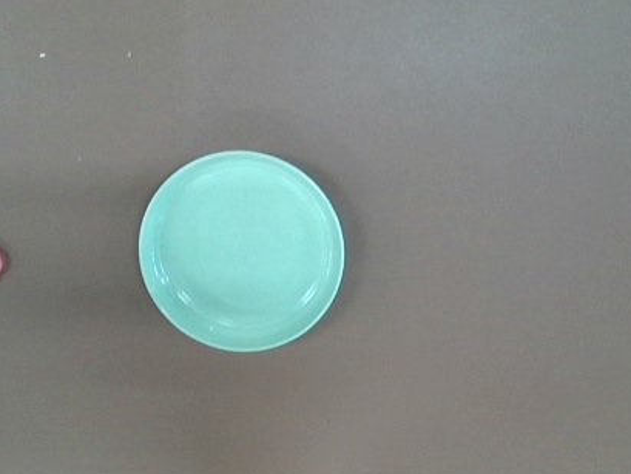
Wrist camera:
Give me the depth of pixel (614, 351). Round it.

62 cm

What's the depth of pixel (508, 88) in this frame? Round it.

57 cm

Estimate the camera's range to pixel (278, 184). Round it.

58 cm

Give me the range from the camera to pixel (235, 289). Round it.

61 cm

